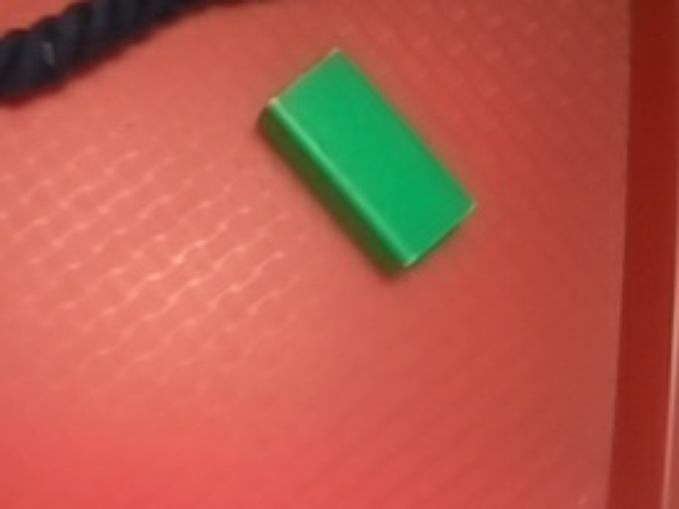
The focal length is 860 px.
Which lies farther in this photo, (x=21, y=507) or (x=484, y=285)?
(x=484, y=285)

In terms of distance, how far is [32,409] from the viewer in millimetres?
224

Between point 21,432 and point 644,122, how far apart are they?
0.690ft

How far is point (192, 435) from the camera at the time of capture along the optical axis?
23.4cm

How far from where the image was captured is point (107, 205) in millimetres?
243

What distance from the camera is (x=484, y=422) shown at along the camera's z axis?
0.26 metres

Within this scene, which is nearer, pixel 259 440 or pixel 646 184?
pixel 259 440

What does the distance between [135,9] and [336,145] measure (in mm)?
70

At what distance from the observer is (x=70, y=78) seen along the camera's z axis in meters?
0.25

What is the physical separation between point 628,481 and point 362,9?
16.1 cm

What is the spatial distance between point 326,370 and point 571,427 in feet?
0.25

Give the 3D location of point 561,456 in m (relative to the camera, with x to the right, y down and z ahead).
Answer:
(0.065, 0.059, 0.262)

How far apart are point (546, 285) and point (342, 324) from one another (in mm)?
64

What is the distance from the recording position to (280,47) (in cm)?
26.9

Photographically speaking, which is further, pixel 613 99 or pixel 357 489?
pixel 613 99

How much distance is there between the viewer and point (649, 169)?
286mm

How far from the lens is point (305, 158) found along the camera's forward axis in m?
0.25

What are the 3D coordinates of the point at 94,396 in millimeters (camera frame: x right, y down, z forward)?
(-67, 39, 229)

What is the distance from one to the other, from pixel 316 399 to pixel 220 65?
10.3 cm

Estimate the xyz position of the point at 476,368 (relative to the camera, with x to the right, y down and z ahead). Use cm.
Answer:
(4.0, 3.3, 26.1)

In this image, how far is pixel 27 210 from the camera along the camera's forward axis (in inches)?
9.31
